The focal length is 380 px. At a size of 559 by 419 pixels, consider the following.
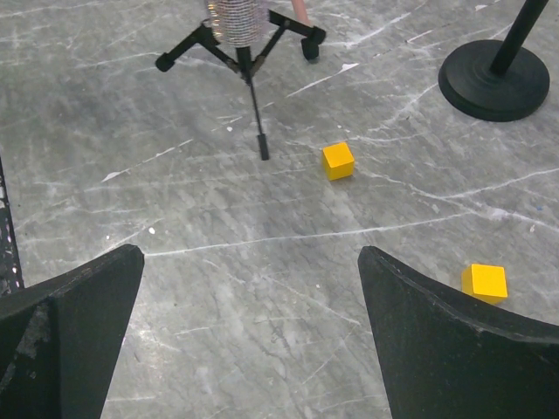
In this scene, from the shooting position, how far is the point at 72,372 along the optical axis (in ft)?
0.32

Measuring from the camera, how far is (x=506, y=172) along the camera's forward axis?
0.38 metres

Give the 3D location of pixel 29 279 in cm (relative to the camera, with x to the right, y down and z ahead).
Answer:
(-24.6, 6.9, 35.9)

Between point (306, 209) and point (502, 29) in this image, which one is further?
point (502, 29)

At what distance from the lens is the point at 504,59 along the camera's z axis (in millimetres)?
398

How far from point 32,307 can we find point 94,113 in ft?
1.41

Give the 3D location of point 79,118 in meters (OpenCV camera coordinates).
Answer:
(-0.245, -0.112, 0.450)

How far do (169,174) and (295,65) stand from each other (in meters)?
0.20

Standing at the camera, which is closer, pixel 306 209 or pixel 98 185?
pixel 306 209

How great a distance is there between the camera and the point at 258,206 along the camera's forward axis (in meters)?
0.38

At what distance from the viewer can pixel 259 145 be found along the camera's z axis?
1.334ft

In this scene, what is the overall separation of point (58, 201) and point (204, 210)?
0.17 m

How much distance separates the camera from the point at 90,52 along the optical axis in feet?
1.65

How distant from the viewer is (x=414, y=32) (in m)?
0.48

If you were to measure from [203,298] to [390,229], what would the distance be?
18.5 centimetres

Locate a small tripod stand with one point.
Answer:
[244, 52]

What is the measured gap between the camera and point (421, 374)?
93mm

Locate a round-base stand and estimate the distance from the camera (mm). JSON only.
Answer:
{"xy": [493, 80], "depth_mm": 411}

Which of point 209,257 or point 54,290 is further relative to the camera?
point 209,257
